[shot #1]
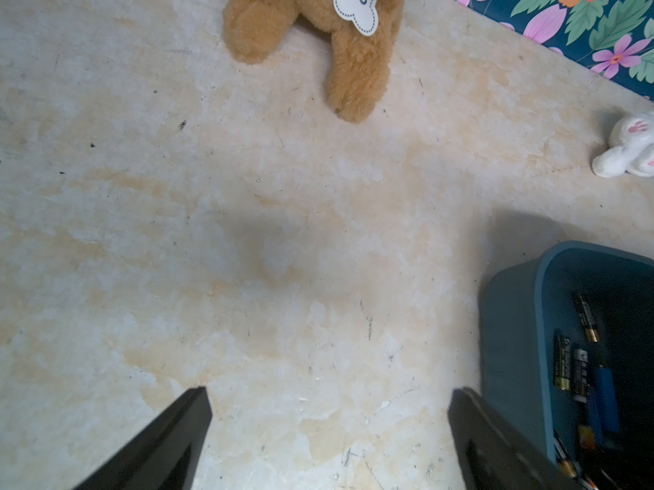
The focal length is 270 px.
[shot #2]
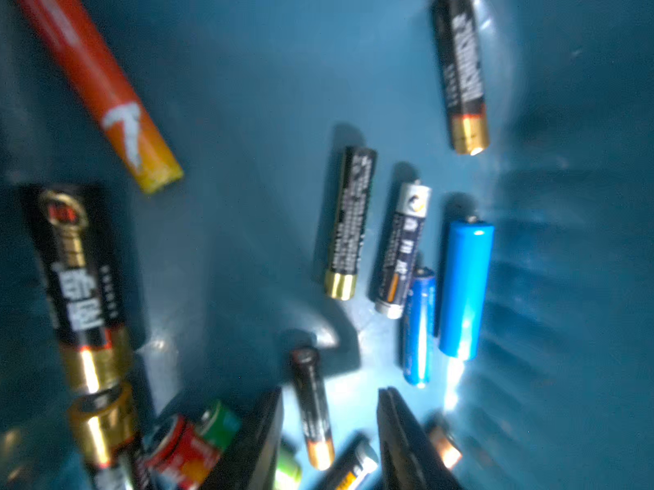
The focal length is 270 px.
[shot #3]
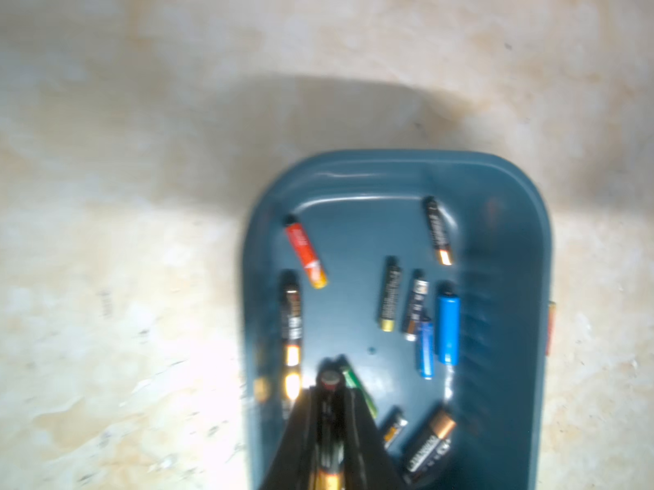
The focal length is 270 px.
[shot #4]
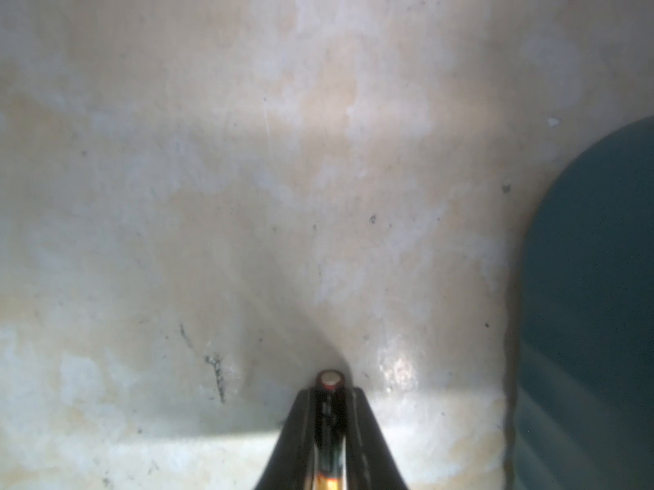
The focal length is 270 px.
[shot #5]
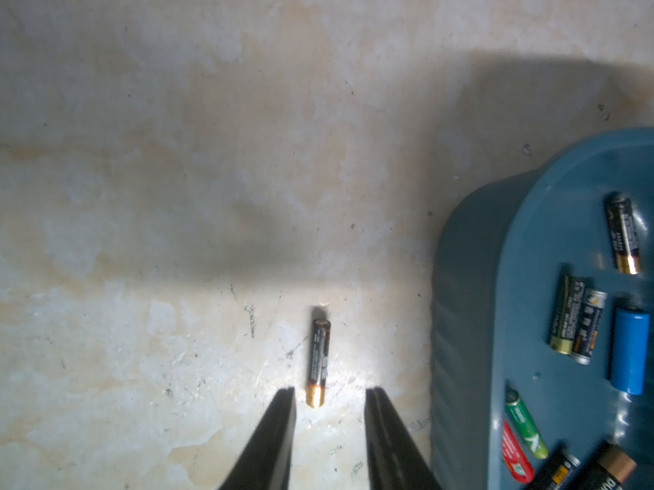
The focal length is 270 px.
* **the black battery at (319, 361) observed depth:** 14.3 centimetres
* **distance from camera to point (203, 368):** 14.7 centimetres
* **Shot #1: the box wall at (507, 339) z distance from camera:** 19.9 centimetres
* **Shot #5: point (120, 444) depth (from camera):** 14.7 centimetres
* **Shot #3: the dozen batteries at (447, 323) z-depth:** 19.7 centimetres
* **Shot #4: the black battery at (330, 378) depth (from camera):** 8.9 centimetres
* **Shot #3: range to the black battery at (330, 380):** 9.0 centimetres
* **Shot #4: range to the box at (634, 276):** 4.8 centimetres
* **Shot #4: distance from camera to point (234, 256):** 8.7 centimetres
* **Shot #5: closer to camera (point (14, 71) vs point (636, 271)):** point (14, 71)
